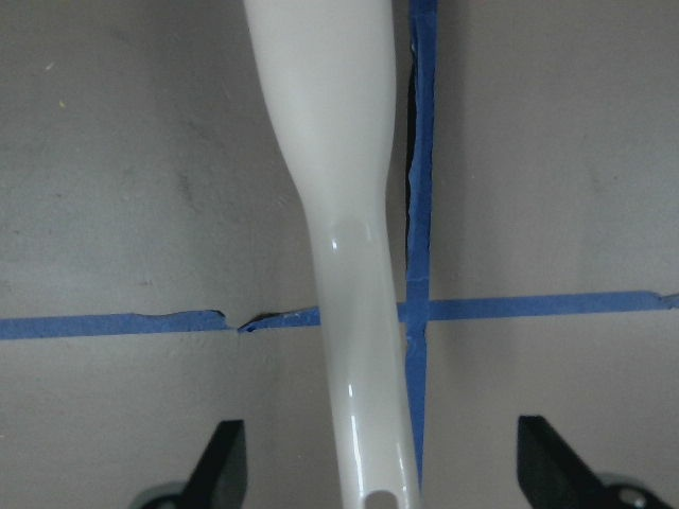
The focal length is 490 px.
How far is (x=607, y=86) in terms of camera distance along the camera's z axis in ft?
0.613

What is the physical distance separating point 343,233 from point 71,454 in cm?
19.2

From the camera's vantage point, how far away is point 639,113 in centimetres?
19.1

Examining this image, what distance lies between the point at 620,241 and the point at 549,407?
8.7cm

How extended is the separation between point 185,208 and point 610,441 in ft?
0.766

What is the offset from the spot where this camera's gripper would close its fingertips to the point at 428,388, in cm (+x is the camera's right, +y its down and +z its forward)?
(2.9, 0.5, 7.1)

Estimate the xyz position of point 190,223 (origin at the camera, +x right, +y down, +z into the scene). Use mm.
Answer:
(-61, -13, 199)

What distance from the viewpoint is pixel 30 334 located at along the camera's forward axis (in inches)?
8.43

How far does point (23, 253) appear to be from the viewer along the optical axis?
0.661 feet

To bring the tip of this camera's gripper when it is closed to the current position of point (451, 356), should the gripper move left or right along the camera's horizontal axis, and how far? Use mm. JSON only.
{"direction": "right", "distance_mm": 38}

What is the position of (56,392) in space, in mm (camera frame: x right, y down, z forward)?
(-130, 63, 225)

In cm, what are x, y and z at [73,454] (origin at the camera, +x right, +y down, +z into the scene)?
(-12.9, 9.6, 23.8)

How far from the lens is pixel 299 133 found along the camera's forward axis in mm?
135

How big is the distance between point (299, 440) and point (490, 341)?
0.103 meters

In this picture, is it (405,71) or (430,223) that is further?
(430,223)

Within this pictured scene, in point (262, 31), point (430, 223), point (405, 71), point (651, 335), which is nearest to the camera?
point (262, 31)

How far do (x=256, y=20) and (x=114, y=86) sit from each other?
80mm

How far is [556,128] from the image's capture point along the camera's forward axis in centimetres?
19.2

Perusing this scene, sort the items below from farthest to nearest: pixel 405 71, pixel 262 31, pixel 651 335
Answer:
pixel 651 335
pixel 405 71
pixel 262 31

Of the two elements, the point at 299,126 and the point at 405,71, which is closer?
the point at 299,126

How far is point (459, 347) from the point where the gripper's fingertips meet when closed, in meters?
0.078

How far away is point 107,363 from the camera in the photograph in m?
0.221

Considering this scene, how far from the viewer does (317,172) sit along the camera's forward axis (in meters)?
0.138

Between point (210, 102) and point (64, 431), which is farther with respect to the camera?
point (64, 431)

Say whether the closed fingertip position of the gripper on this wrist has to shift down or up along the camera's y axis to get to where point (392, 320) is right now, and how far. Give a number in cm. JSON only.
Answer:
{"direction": "up", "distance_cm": 3.9}

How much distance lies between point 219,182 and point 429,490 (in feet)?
0.612

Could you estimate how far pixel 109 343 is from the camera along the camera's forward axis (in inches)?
8.55
